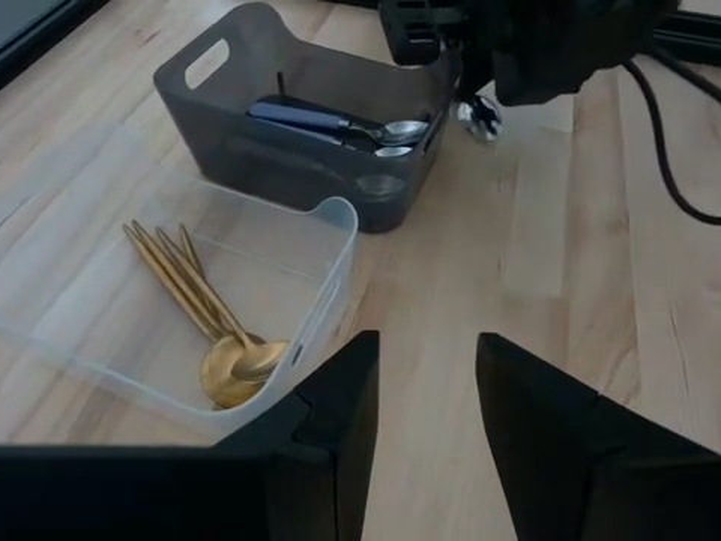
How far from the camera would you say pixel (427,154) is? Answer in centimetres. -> It's about 35.2 cm away.
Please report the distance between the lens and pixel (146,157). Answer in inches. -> Estimated at 16.2 in.
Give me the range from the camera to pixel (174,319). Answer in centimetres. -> Approximately 31.8 cm.
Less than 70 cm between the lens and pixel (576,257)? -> Yes.
